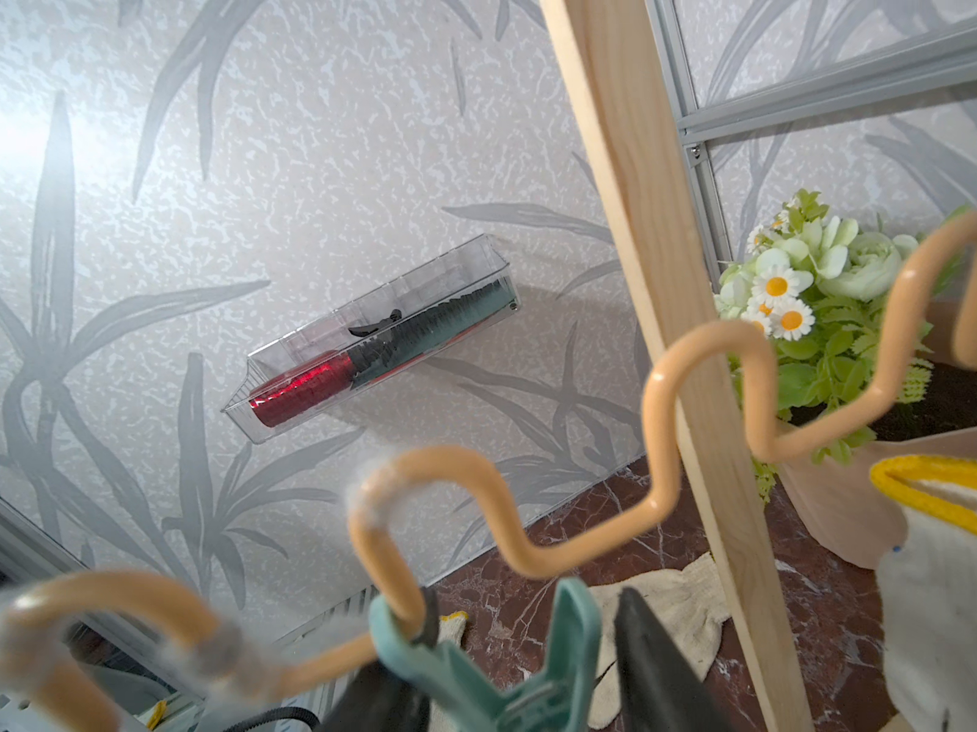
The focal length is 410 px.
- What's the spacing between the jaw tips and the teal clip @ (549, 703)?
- About 1.8 centimeters straight-line.
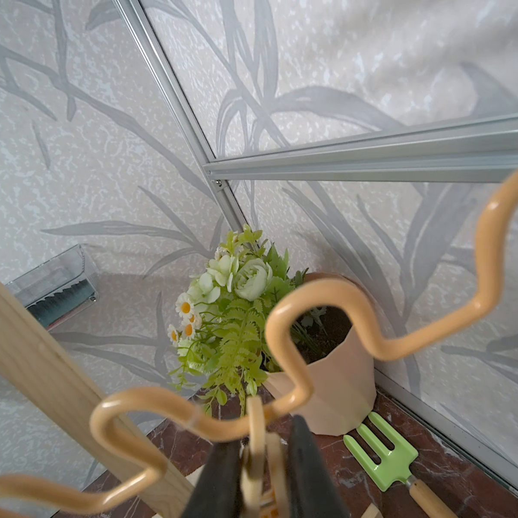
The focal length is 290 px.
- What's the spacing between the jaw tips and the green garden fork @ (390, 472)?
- About 40.6 centimeters straight-line.
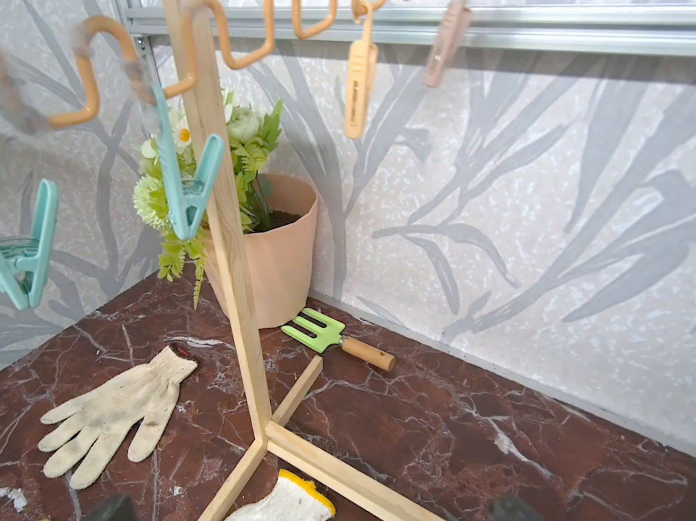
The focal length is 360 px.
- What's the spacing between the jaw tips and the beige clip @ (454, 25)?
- About 40.4 centimeters straight-line.
